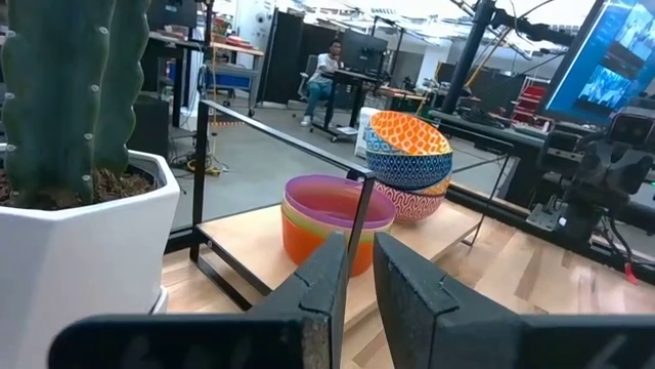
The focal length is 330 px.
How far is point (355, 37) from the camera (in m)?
4.178
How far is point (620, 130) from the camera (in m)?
0.487
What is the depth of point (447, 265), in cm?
48.2
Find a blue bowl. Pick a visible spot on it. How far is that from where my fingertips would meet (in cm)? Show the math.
Where the fingertips would meet: pixel (361, 245), depth ≈ 11.0 cm
Blue bowl: pixel (410, 173), depth ≈ 41.8 cm
Forward = object depth − fingertip depth = 41.8 − 11.0 = 30.8 cm
Right of the fingertips ≈ 9.1 cm
Down from the fingertips ≈ -3.6 cm
Distance = √(forward² + right² + down²) = √(30.8² + 9.1² + (-3.6)²) = 32.3 cm
